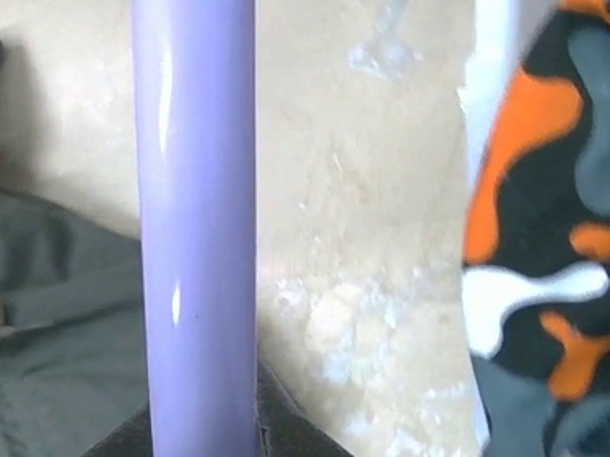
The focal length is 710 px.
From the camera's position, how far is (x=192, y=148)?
0.217ft

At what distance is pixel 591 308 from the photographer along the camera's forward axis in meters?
0.216

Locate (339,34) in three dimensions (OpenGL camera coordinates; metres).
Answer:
(0.016, 0.100, -0.384)

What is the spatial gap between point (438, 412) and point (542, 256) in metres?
0.157

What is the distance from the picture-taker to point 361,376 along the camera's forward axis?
14.76 inches

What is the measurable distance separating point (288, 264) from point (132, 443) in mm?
297

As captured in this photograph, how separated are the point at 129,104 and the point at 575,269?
0.905ft

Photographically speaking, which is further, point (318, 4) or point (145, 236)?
point (318, 4)

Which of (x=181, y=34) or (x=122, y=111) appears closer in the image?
(x=181, y=34)

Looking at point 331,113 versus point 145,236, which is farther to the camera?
point 331,113

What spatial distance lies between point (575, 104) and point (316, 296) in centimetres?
18.1

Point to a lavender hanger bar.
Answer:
(191, 137)

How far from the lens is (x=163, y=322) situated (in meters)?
0.070

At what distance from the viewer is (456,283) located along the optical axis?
366 millimetres

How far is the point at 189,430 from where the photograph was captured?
7.2 centimetres

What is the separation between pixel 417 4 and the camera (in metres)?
0.375

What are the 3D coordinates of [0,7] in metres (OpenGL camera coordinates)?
(-0.190, 0.138, -0.435)

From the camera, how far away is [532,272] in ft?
0.759
